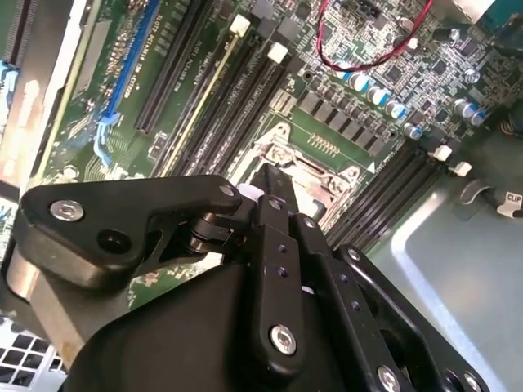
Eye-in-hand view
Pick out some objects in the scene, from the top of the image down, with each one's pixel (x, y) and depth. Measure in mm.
1. blue PCIe slot: [149, 14], 143 mm
2. black RAM slot: [195, 17], 151 mm
3. black RAM slot: [22, 21], 140 mm
4. cylindrical capacitor: [444, 34], 161 mm
5. cylindrical capacitor: [342, 75], 166 mm
6. cylindrical capacitor: [471, 76], 181 mm
7. cylindrical capacitor: [359, 82], 169 mm
8. green motherboard: [227, 88], 170 mm
9. cylindrical capacitor: [378, 96], 173 mm
10. black RAM slot: [219, 103], 174 mm
11. cylindrical capacitor: [463, 108], 184 mm
12. cylindrical capacitor: [394, 109], 178 mm
13. cylindrical capacitor: [478, 118], 187 mm
14. black RAM slot: [224, 126], 180 mm
15. cylindrical capacitor: [411, 131], 189 mm
16. black RAM slot: [241, 134], 183 mm
17. black RAM slot: [408, 175], 208 mm

